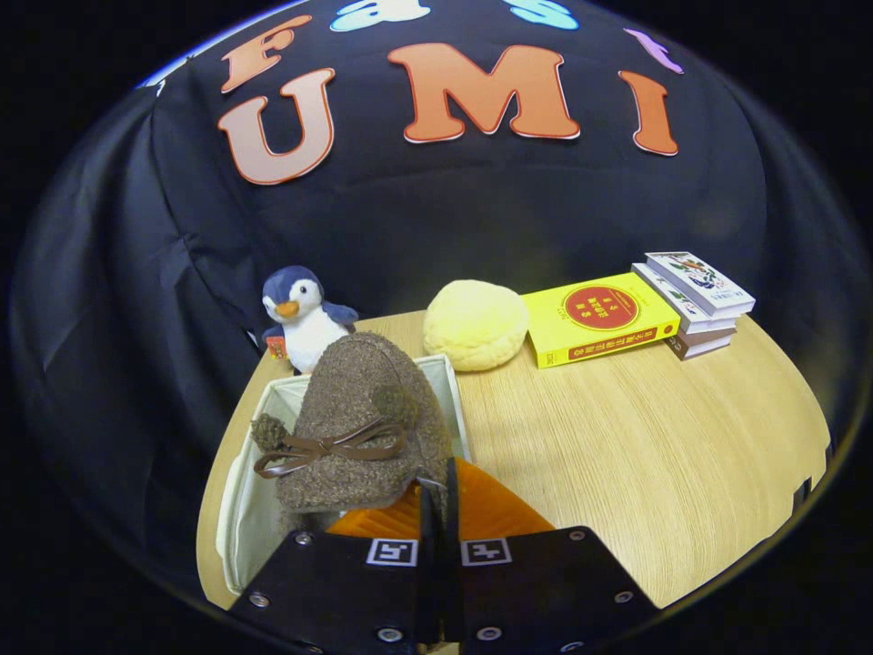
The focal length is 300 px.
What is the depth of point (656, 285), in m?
0.482
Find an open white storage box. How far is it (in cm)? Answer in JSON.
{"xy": [251, 508], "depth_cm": 16.6}
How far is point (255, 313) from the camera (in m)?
0.733
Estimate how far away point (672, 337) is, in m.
0.415
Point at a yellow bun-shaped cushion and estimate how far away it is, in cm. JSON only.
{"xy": [476, 325], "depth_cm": 40.8}
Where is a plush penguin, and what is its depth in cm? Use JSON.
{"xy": [300, 318], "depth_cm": 44.0}
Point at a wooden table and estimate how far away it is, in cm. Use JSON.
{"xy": [652, 455], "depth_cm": 28.0}
